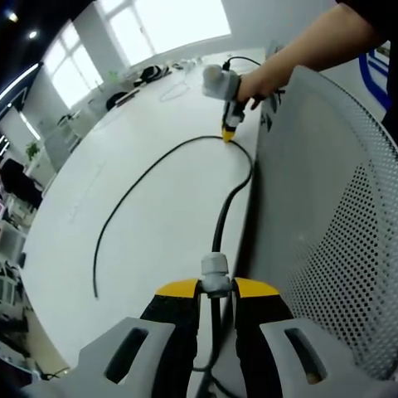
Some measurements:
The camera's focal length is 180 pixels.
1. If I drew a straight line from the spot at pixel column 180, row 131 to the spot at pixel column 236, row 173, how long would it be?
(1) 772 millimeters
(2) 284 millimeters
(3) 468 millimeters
2
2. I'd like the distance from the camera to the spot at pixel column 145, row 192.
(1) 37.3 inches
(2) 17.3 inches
2
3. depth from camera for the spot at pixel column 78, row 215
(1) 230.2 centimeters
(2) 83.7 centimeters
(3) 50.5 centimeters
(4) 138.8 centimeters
3
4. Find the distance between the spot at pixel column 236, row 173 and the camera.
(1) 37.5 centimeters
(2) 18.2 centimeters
1
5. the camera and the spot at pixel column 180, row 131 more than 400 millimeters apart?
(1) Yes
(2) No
1
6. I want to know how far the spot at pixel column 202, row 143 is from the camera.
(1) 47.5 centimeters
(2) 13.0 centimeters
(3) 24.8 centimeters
1
